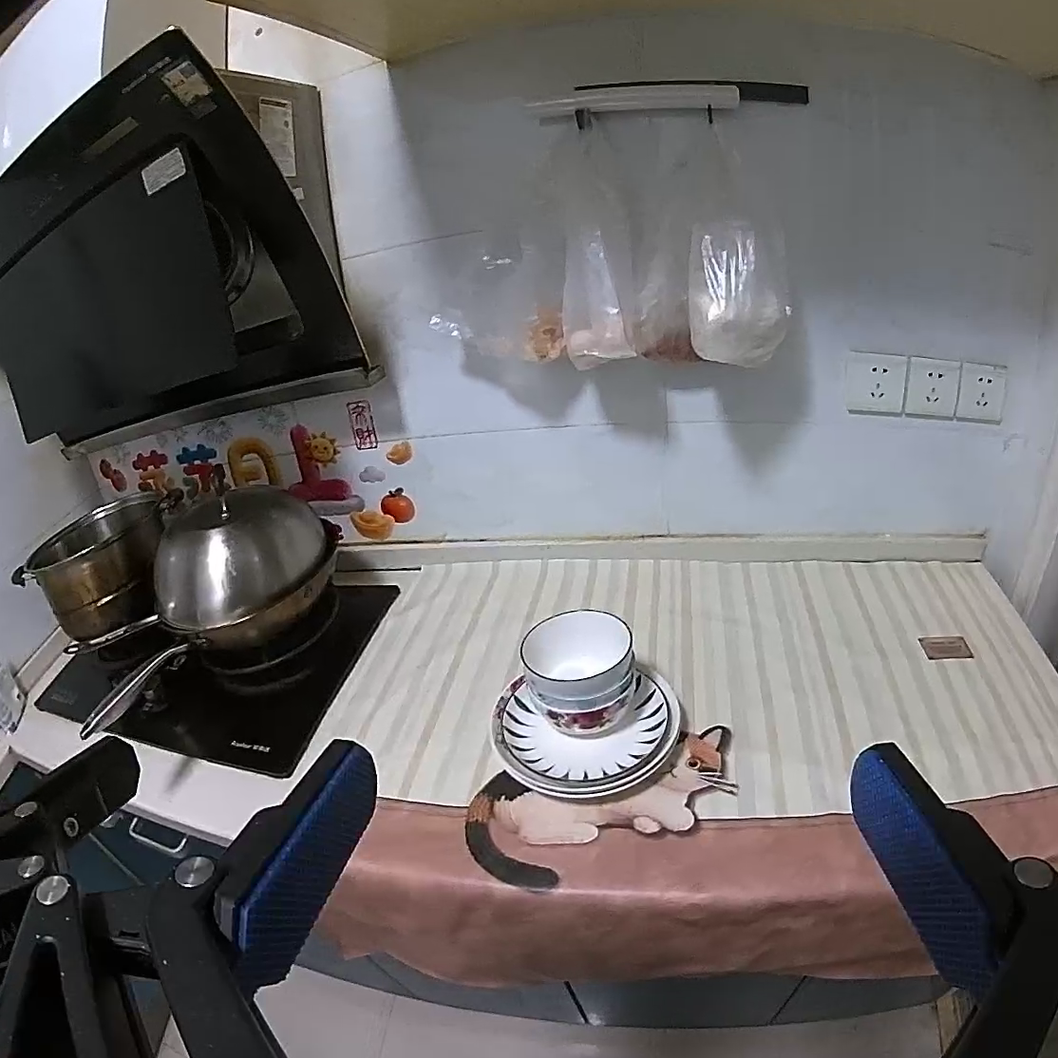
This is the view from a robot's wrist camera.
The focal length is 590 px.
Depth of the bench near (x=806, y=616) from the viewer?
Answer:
78.6 centimetres
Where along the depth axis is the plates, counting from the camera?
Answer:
58.8 centimetres
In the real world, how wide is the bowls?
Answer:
10.7 centimetres
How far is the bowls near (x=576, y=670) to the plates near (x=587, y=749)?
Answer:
9.0 centimetres
